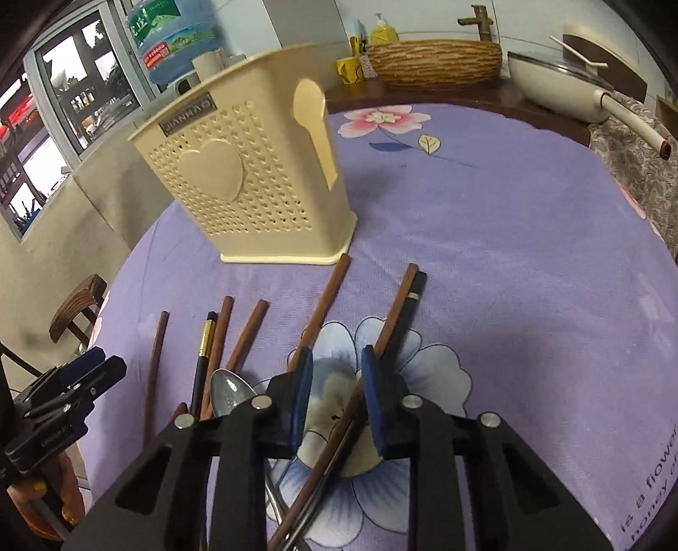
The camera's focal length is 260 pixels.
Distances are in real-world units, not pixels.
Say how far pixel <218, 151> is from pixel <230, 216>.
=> 2.6 inches
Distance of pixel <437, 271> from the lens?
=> 6.7 inches
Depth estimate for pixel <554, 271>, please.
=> 5.4 inches
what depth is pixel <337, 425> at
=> 5.0 inches
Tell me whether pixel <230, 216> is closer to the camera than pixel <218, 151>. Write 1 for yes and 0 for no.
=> 0
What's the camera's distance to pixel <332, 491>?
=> 4.2 inches
